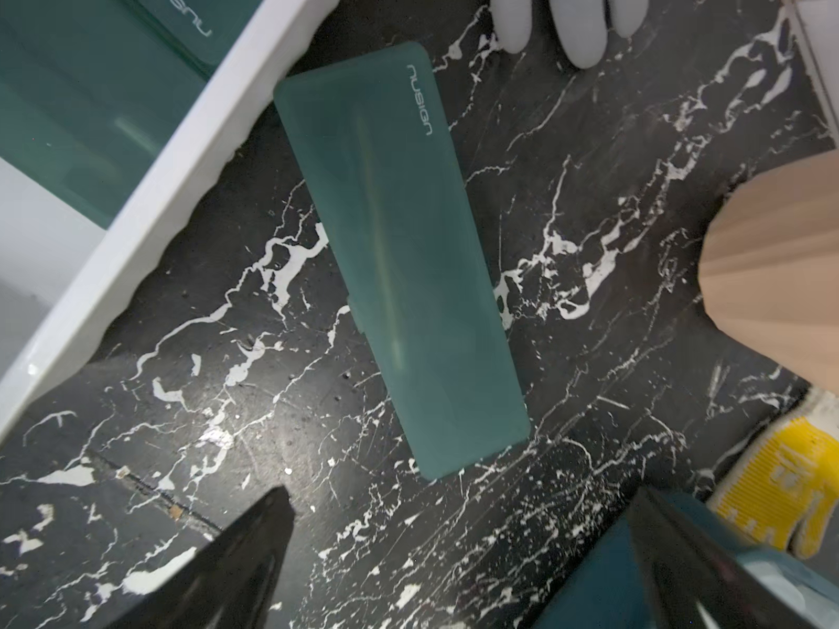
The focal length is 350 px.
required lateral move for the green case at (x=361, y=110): Left.
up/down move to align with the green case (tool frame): Up by 0.09 metres.
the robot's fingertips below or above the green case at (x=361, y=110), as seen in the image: Below.
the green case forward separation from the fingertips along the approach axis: 0.11 metres.
